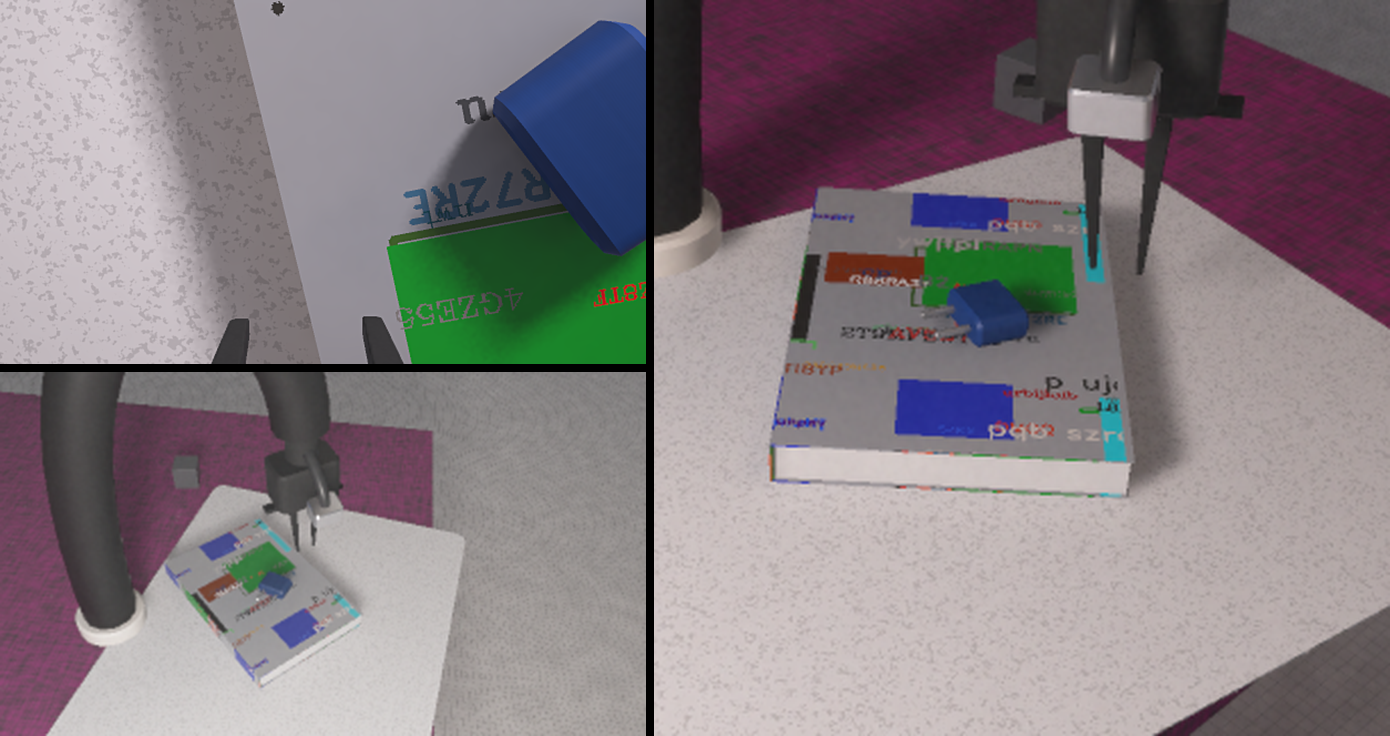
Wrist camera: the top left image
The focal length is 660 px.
The axial distance from the jaws to the plug at [589, 130] is 6 mm.
The lateral offset of the plug at [589, 130] from the gripper fingertips is 53 mm right.
In the wrist camera frame, the gripper points at the plug at [589, 130] by going up.
